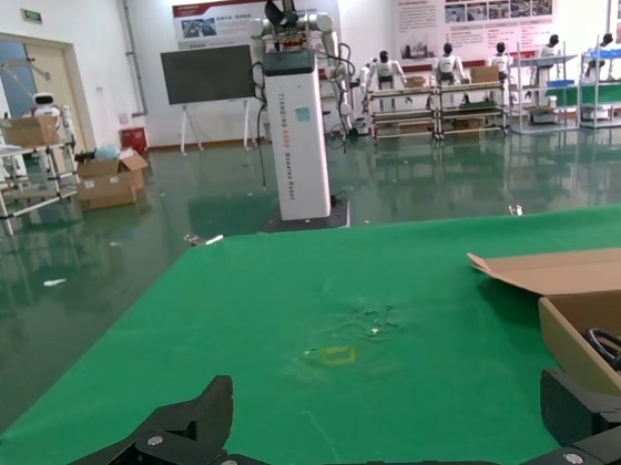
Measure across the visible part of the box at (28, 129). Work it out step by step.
Real span ≈ 28.5 cm
Opposite edges: (28, 117), (30, 146)
Span in pixels = √((30 - 28)² + (146 - 117)²) = 29 px
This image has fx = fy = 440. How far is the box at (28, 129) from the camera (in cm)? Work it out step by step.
Distance from the camera = focal length · real span / span in pixels = 440 · 28.5 / 29 = 432.4 cm
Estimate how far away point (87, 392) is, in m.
0.49
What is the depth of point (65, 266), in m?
2.92
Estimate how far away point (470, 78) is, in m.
5.87
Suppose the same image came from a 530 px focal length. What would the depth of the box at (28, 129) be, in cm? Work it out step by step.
Distance from the camera = focal length · real span / span in pixels = 530 · 28.5 / 29 = 520.9 cm
